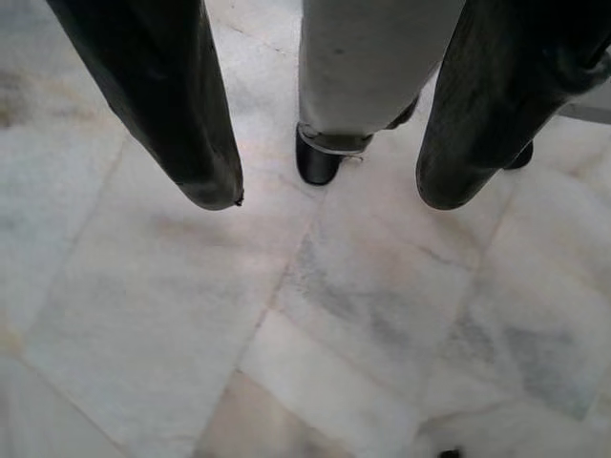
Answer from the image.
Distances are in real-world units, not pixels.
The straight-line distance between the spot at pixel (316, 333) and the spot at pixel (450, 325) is 20.8 centimetres.
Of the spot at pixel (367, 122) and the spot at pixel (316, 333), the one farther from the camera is the spot at pixel (316, 333).
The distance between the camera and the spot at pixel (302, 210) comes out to 56.2 centimetres.
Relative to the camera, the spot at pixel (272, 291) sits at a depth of 59.0 centimetres.
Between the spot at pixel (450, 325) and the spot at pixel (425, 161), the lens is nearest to the spot at pixel (425, 161).
